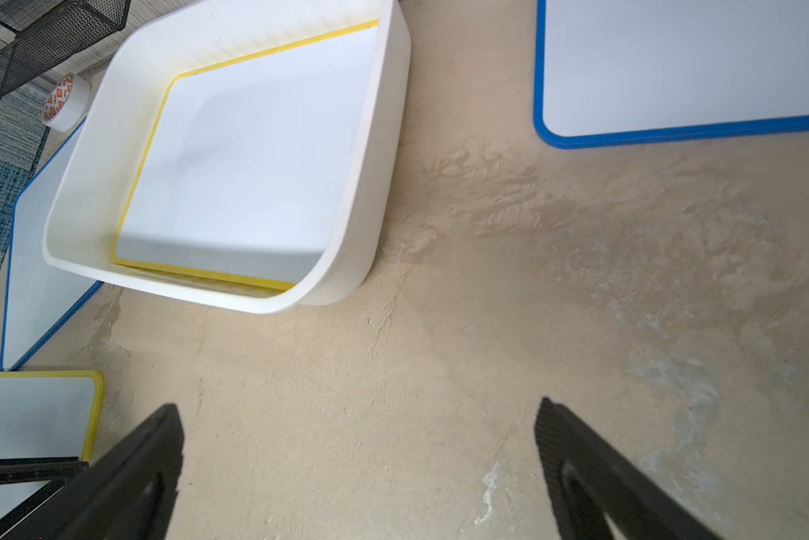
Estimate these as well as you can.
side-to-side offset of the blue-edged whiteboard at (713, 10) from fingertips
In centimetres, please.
right 19.5 centimetres
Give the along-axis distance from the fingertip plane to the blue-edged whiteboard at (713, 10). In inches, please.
6.7 inches
